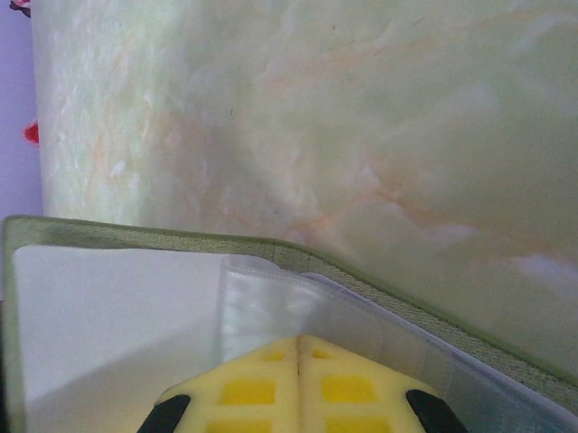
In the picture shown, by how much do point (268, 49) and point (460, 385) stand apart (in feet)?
0.354

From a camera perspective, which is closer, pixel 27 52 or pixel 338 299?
pixel 338 299

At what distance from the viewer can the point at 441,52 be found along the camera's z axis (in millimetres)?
74

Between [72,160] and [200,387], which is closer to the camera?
[200,387]

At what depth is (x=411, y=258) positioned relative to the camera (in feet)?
0.270

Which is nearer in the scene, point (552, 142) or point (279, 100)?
point (552, 142)

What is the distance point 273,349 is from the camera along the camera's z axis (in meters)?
0.083

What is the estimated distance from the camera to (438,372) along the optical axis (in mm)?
78

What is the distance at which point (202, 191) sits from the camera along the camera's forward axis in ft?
0.493

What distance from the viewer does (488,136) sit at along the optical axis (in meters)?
0.069

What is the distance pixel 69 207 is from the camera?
0.338 meters

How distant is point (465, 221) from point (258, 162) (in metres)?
0.071

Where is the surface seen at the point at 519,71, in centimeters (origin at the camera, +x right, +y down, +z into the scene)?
(4.2, -2.7, 6.4)

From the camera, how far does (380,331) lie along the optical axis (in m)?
0.087

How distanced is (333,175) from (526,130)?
4.6 centimetres

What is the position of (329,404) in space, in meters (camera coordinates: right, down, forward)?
(0.006, 0.032, 0.060)

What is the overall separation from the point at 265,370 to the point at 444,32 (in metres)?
0.080

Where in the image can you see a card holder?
(108,316)

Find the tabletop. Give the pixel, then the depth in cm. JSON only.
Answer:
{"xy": [379, 135], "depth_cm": 8.7}
